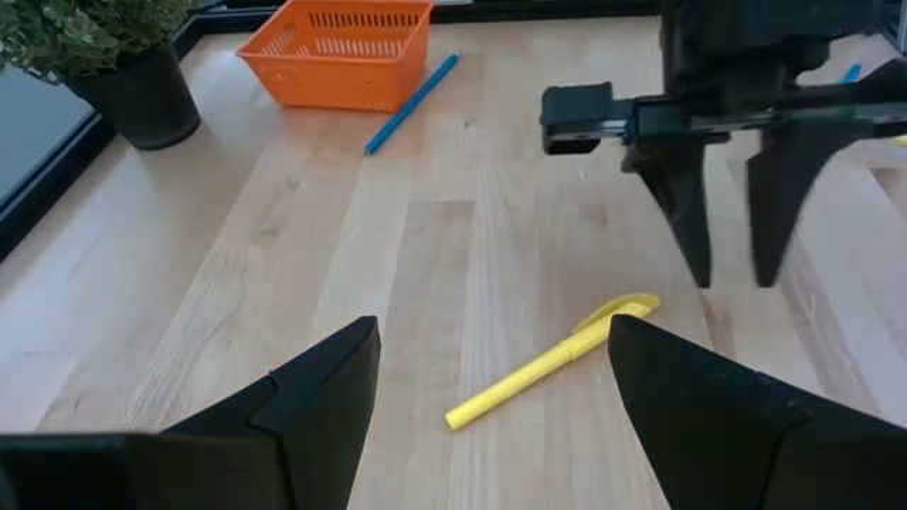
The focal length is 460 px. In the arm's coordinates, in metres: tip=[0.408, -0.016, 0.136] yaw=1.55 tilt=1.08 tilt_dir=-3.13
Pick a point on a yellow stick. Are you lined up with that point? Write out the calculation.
Yellow stick: at (479, 403)
Spot straight below the gripper: (497, 498)
Gap right in the image ≈ -0.007 m
Gap up in the image ≈ 0.044 m
Image right, in the arm's axes = (cos(yaw), sin(yaw)) = (cos(1.55), sin(1.55)) = (0.021, 1.000)
Image up, in the arm's axes = (-sin(yaw), cos(yaw)) = (-1.000, 0.021)
Move = gap right × image right + gap up × image up = -0.007 × (0.021, 1.000) + 0.044 × (-1.000, 0.021) = (-0.044, -0.006) m
New position = tip + move = (0.408, -0.016) + (-0.044, -0.006) = (0.364, -0.022) m
Length of the move = √((-0.044)² + (-0.006)²) = 0.044 m
Lined up (within 0.02 m)? 0.044 ≥ 0.02, so no
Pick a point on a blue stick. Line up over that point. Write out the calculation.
Blue stick: at (448, 64)
Spot straight below the gripper: (497, 498)
Gap right in the image ≈ -0.025 m
Gap up in the image ≈ 0.390 m
Image right, in the arm's axes = (cos(yaw), sin(yaw)) = (cos(1.55), sin(1.55)) = (0.021, 1.000)
Image up, in the arm's axes = (-sin(yaw), cos(yaw)) = (-1.000, 0.021)
Move = gap right × image right + gap up × image up = -0.025 × (0.021, 1.000) + 0.390 × (-1.000, 0.021) = (-0.391, -0.017) m
New position = tip + move = (0.408, -0.016) + (-0.391, -0.017) = (0.017, -0.033) m
Length of the move = √((-0.391)² + (-0.017)²) = 0.391 m
Lined up before the move (within 0.02 m)? 0.391 ≥ 0.02, so no
